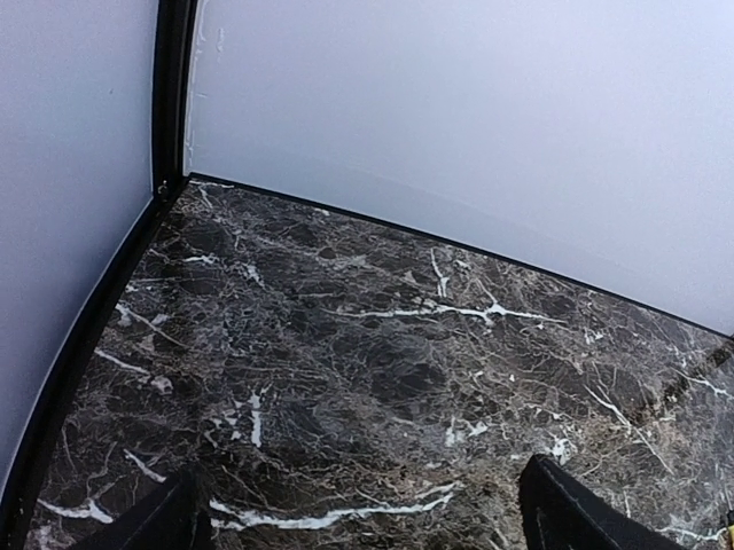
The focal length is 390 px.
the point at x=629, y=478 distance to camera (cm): 29.6
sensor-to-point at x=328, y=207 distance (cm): 44.0
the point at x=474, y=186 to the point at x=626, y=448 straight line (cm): 34.2
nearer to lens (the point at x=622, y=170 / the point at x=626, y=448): point at x=626, y=448
